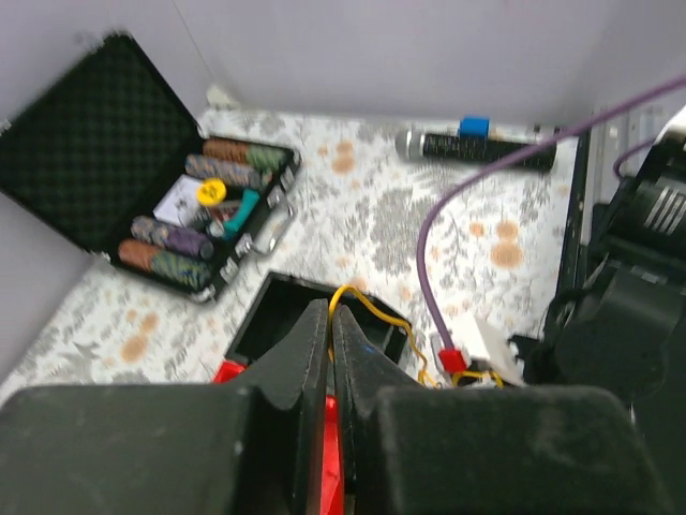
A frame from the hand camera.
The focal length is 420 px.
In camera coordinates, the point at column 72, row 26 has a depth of 611 millimeters.
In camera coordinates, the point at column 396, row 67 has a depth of 692 millimeters.
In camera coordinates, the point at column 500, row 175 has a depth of 621 millimeters.
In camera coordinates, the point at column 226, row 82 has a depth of 894 millimeters.
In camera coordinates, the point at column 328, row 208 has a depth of 660 millimeters.
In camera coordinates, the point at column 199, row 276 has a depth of 589 millimeters.
